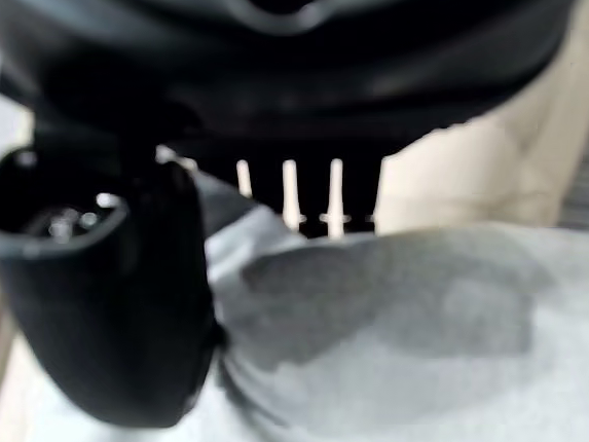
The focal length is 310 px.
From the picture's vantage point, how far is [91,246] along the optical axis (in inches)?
2.29

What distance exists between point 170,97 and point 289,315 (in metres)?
0.095

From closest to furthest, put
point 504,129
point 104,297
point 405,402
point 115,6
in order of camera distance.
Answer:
point 115,6
point 104,297
point 405,402
point 504,129

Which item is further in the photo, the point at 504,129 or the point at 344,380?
the point at 504,129

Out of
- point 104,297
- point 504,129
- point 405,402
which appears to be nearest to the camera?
point 104,297

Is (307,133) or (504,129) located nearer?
(307,133)

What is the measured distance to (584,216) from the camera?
1.537 ft

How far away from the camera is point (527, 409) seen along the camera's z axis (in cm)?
11.2

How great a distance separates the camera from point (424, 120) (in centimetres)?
6.5

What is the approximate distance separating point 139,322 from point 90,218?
0.026m

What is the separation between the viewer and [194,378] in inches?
3.76

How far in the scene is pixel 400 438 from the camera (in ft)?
0.372

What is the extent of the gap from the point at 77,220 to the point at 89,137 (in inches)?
0.65

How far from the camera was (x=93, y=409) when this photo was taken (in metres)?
0.085

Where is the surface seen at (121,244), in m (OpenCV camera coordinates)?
(-0.034, 0.005, 0.062)

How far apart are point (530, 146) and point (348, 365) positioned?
32.5 centimetres

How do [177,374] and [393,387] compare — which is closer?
[177,374]

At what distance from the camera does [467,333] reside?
0.412 ft

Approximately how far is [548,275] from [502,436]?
6.8 cm

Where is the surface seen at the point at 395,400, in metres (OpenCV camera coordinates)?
(0.039, 0.070, 0.119)

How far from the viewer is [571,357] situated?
11.7 centimetres

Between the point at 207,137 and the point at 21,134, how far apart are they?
1.025 metres

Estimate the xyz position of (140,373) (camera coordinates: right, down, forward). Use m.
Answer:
(-0.039, 0.038, 0.079)
